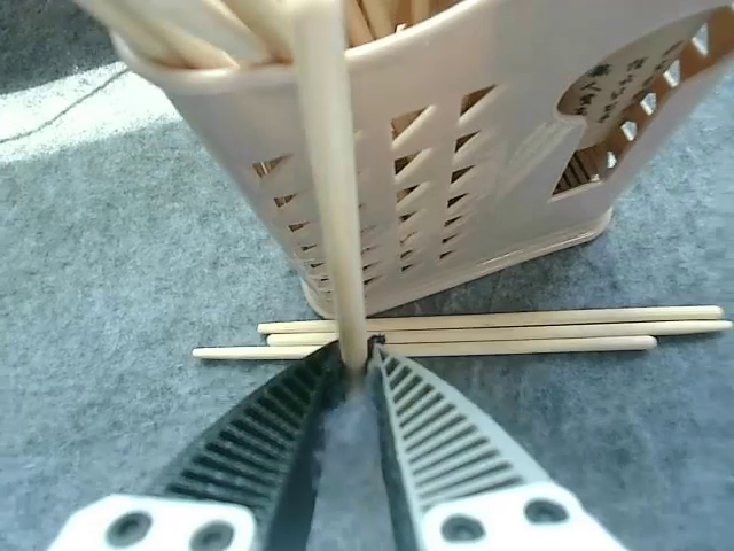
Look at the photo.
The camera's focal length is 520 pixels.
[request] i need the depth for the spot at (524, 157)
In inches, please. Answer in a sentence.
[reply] I'd estimate 5.7 inches.
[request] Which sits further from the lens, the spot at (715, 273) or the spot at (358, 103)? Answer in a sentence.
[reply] The spot at (715, 273) is further.
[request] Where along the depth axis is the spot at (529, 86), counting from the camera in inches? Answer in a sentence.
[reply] It's roughly 4.4 inches from the lens.
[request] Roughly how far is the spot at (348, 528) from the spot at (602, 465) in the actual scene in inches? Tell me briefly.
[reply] Just about 4.0 inches.
